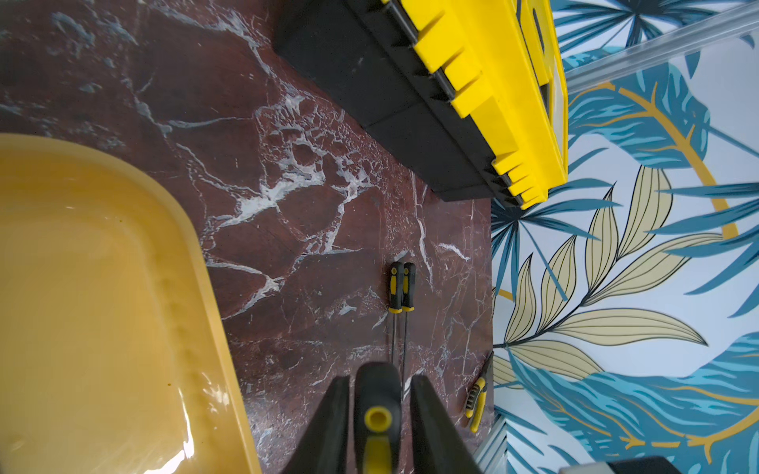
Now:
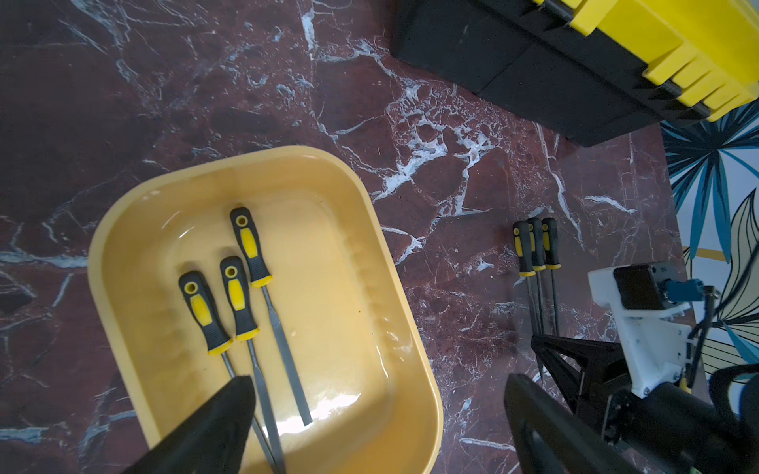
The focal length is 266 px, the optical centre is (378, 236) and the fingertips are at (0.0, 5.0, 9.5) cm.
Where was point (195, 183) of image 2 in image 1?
out of view
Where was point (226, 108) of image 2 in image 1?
out of view
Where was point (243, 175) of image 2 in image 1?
out of view
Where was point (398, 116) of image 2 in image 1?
[270, 126]
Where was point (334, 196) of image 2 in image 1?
[143, 220]
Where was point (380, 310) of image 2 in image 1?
[201, 380]
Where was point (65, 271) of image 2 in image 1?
out of view
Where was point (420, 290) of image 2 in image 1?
[268, 342]
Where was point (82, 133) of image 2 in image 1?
out of view
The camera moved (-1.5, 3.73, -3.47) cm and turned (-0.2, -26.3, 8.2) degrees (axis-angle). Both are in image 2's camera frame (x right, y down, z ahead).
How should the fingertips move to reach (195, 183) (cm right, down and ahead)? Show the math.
Match in image 1: out of view, so can't triangulate
Estimated depth: about 16.8 cm
Right of the camera: about -11.6 cm
Down from the camera: about -3.1 cm
From the fingertips = (right, down, depth) - fingertips = (-11.6, -3.1, 16.8) - (0.0, 5.0, 9.5) = (-11.6, -8.1, 7.3) cm
Between the fingers? no
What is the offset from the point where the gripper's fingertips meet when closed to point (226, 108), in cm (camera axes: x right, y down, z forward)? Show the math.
Match in image 1: out of view, so can't triangulate
Estimated depth: about 23.1 cm
Right of the camera: about -13.3 cm
Down from the camera: about -10.4 cm
From the fingertips = (right, down, depth) - fingertips = (-13.3, -10.4, 23.1) - (0.0, 5.0, 9.5) = (-13.3, -15.4, 13.6) cm
Between the fingers? no
